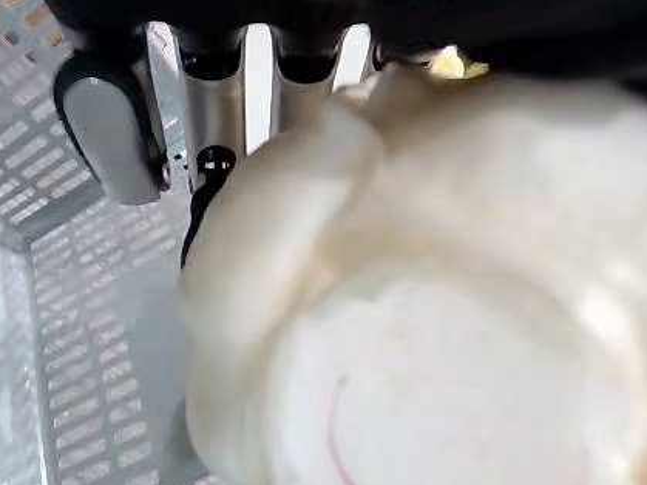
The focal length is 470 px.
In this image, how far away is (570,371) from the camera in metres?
0.070

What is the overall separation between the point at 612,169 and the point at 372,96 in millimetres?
37

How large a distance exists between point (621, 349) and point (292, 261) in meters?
0.050

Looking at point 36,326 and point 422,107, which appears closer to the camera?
point 422,107

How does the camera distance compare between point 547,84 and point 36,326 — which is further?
point 36,326

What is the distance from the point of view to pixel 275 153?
89 millimetres

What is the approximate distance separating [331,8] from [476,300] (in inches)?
1.85

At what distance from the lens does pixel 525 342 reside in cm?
7.2

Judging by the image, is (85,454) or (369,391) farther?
(85,454)

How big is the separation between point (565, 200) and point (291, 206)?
0.042 meters

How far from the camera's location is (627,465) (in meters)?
0.068

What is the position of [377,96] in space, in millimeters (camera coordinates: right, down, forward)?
(9, -25, 83)

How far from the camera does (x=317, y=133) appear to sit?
0.283ft

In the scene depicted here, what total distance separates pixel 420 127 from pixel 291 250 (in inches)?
1.14

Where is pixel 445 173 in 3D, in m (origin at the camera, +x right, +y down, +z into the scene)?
(0.019, -0.011, 0.078)

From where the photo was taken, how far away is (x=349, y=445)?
0.248 feet

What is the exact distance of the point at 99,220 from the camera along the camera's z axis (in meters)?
0.311

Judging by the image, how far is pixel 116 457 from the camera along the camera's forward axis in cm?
24.0

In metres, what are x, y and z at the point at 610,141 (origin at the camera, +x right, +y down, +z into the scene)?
(0.039, -0.014, 0.070)

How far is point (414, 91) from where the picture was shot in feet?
0.260

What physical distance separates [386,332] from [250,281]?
2.4 centimetres
